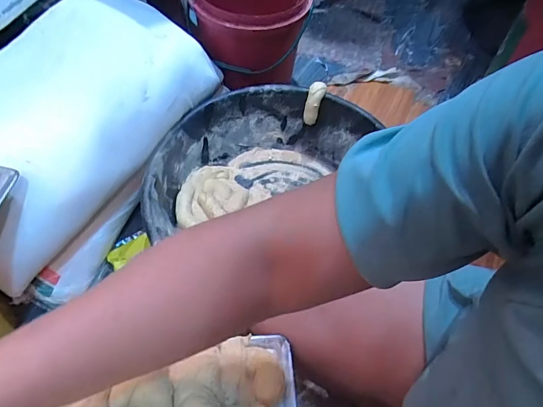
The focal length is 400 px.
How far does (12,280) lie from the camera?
0.730 metres

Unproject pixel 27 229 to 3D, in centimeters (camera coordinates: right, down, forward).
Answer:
(-44.6, 4.7, 71.9)

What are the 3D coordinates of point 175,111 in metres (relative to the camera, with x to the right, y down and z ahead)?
(-0.215, -0.206, 0.885)

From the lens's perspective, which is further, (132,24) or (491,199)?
(132,24)

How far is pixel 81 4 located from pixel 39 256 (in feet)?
1.760

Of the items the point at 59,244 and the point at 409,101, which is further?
the point at 409,101

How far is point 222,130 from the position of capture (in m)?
0.975

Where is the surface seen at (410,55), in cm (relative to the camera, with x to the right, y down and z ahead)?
(42.5, -45.6, 122.7)

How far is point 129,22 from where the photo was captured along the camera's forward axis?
2.755 ft

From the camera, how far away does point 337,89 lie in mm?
1188

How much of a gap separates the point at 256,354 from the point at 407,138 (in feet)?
1.000

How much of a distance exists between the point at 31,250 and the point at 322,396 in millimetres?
614

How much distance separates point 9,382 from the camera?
8.79 inches

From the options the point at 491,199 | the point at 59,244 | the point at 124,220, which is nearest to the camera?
the point at 491,199

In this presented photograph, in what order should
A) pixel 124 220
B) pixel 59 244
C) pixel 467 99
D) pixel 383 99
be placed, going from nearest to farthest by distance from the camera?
pixel 467 99, pixel 59 244, pixel 124 220, pixel 383 99

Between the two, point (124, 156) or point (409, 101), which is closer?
point (124, 156)

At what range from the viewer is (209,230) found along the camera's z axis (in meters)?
0.309

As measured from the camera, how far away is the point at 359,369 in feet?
1.617

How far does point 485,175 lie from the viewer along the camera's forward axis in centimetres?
23.2

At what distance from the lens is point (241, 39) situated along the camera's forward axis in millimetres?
926

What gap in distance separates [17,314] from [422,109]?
1.126m

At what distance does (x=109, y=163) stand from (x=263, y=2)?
0.577 m

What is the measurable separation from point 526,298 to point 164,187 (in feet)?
2.373
